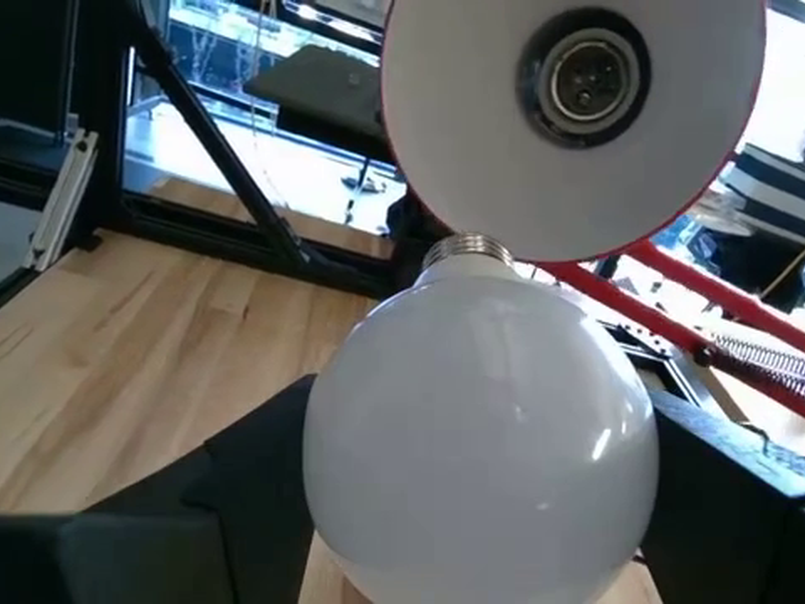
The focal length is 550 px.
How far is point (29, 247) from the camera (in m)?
0.54
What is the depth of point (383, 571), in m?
0.07
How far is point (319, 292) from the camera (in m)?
0.65
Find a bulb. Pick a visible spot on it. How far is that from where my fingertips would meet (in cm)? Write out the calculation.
Where the fingertips would meet: pixel (468, 397), depth ≈ 10.9 cm
Bulb: pixel (480, 433), depth ≈ 6.8 cm
Forward = object depth - fingertip depth = 6.8 - 10.9 = -4.1 cm
Right of the fingertips ≈ -0.2 cm
Down from the fingertips ≈ -0.2 cm
Straight-line distance = √(forward² + right² + down²) = √((-4.1)² + (-0.2)² + (-0.2)²) = 4.1 cm
